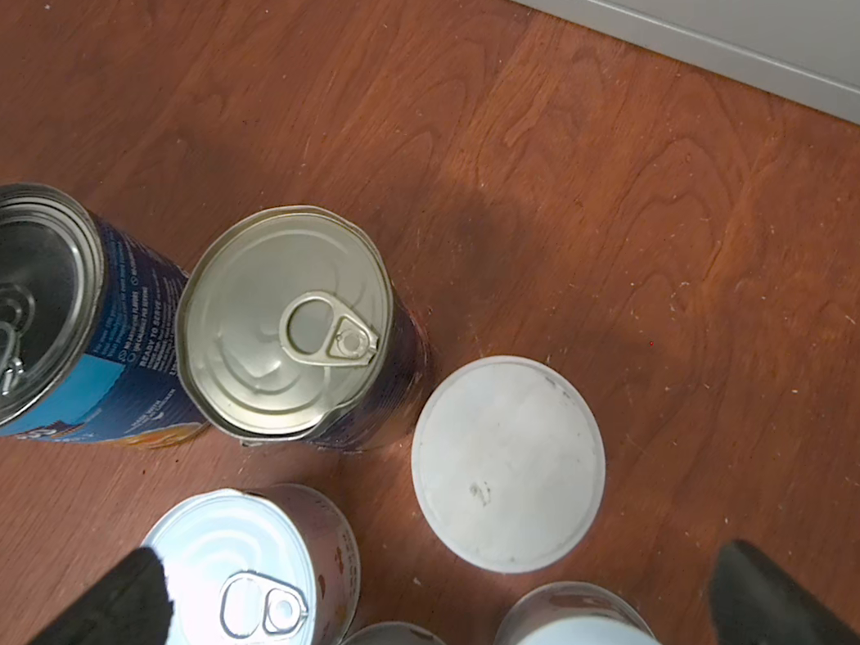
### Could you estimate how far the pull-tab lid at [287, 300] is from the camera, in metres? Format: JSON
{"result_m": 0.183}

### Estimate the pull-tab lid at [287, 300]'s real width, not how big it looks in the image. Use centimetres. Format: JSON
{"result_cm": 7.3}

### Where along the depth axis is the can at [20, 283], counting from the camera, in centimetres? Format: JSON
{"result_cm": 19.6}

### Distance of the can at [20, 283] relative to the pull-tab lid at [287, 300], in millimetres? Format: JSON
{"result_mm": 99}

